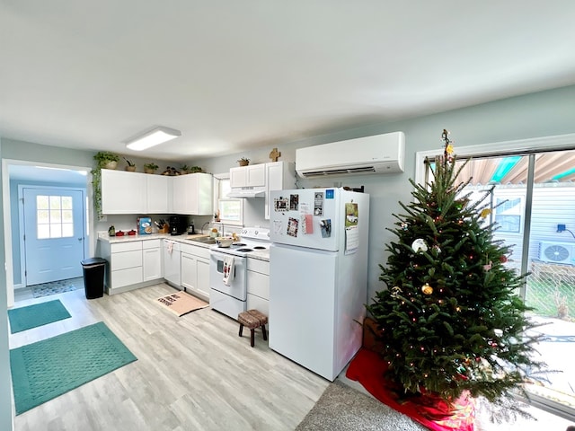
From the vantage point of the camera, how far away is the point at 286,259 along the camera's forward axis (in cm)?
244

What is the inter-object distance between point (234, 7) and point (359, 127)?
1.97 meters

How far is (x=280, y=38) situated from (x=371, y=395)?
2.72 meters

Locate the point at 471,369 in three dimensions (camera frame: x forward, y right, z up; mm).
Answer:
(1772, 1339, -1123)

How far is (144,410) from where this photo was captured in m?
1.87

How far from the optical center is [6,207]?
3406 mm

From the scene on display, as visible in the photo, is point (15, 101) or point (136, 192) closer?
point (15, 101)

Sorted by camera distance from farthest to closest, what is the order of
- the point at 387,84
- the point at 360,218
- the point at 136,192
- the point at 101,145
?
the point at 136,192 → the point at 101,145 → the point at 360,218 → the point at 387,84

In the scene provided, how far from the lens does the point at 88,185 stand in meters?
4.13

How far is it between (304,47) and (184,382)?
279cm

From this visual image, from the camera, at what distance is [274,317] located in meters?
2.57

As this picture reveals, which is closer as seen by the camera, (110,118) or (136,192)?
(110,118)

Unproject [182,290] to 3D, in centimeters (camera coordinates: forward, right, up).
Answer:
(422, -182, -130)

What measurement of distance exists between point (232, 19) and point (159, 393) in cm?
273

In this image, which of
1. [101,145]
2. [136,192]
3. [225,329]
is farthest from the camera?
[136,192]

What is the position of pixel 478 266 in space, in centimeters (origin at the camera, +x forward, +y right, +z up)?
(172, 135, -36)

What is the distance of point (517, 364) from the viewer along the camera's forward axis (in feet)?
5.52

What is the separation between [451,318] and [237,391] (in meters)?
1.80

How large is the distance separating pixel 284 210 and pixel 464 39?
175cm

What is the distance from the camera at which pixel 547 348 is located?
2.17 meters

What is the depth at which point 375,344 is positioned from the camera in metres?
2.51

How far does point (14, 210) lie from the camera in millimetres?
4336

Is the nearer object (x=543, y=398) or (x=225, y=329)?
(x=543, y=398)
